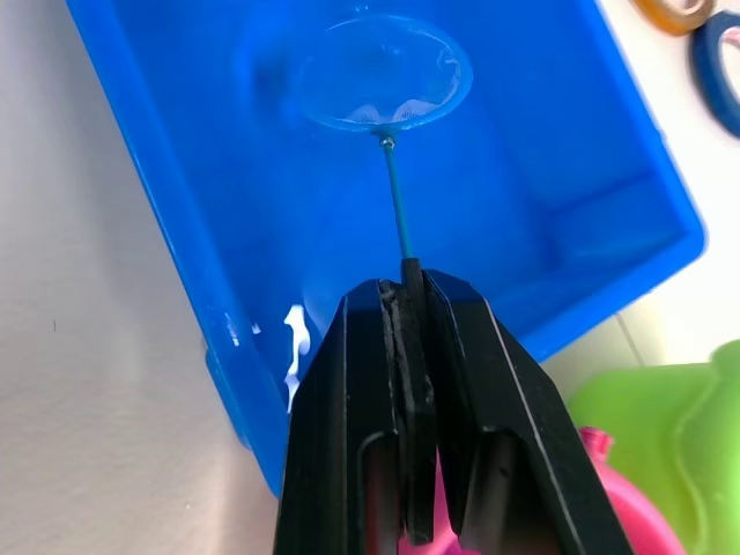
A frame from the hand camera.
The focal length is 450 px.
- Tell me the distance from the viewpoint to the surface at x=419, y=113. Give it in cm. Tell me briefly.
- The distance from the camera to the surface at x=419, y=113 is 17.4 cm.
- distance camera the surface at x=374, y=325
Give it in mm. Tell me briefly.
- From where the picture was taken, the surface at x=374, y=325 is about 70 mm away.
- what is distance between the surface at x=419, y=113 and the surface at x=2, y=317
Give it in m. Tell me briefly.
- Between the surface at x=419, y=113 and the surface at x=2, y=317, the distance is 0.165 m.
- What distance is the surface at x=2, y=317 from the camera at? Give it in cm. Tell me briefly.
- From the viewpoint of this photo, the surface at x=2, y=317 is 15.3 cm away.
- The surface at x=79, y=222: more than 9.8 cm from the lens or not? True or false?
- true
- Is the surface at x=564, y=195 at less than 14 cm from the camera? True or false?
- false
